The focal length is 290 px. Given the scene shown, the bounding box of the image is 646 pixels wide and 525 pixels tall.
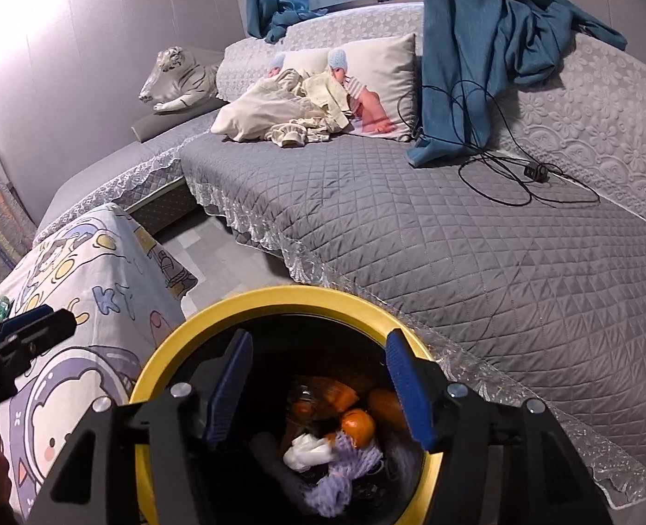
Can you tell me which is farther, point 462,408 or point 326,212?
point 326,212

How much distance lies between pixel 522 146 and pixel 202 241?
1368 millimetres

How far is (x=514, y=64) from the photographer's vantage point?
505 mm

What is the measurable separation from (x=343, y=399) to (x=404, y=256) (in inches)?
9.76

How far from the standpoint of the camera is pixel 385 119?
2.606 ft

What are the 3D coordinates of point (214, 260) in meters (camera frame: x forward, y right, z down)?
(1.177, -0.473, -0.008)

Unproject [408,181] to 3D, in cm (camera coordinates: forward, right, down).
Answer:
(59.5, 18.9, -18.0)

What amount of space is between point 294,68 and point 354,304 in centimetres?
106.1

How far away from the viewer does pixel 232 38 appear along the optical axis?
1772mm

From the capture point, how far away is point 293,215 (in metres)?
0.61

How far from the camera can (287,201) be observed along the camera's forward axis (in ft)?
2.07

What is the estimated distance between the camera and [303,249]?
63.4 cm

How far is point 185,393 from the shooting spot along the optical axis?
71mm

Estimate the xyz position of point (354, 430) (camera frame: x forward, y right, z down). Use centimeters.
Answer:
(29.5, 3.7, 19.9)

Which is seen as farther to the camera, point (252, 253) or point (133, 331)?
point (252, 253)

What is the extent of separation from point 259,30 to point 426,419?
77.72 inches

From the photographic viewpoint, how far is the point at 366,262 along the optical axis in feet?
1.66

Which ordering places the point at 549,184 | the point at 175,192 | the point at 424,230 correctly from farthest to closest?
the point at 175,192 → the point at 549,184 → the point at 424,230

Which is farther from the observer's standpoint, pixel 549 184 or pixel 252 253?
pixel 252 253

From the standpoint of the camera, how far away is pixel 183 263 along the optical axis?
1190mm

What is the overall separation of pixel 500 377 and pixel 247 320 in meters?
0.38

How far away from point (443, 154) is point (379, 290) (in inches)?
16.13

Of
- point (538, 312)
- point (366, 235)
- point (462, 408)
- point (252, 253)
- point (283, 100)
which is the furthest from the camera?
point (252, 253)
